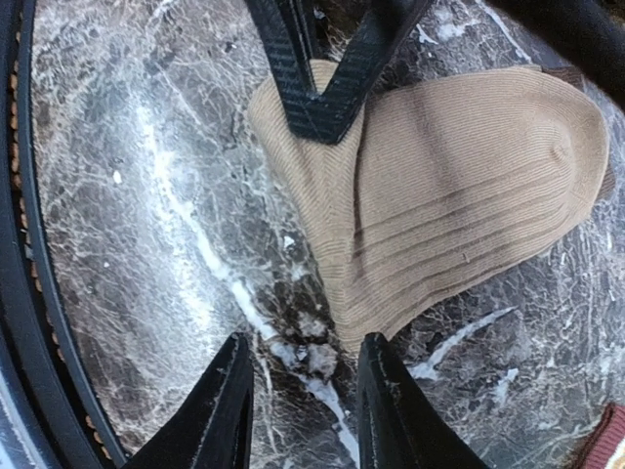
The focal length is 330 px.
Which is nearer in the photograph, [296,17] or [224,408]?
[224,408]

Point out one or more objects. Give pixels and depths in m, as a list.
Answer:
- plain sock [459,186]: 0.117 m

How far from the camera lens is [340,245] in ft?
0.365

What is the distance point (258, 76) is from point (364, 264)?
8.1cm

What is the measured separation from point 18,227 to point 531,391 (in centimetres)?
24.9

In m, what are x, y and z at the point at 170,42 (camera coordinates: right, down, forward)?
(-0.055, -0.080, 0.116)

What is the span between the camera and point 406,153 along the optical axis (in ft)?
0.378

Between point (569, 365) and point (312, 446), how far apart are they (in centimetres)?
13.2

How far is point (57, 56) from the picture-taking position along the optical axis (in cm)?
11.4

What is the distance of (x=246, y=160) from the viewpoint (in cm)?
11.7

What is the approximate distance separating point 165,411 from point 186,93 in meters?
0.127

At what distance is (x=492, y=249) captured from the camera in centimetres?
11.7

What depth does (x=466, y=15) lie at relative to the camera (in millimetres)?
122

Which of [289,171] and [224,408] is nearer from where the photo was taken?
[224,408]

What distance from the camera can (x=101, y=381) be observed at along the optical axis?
11.4 centimetres

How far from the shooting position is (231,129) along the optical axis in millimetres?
117

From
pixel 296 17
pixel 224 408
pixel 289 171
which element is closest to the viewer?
pixel 224 408

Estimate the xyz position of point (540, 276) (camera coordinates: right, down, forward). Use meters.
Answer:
(0.105, 0.018, 0.122)
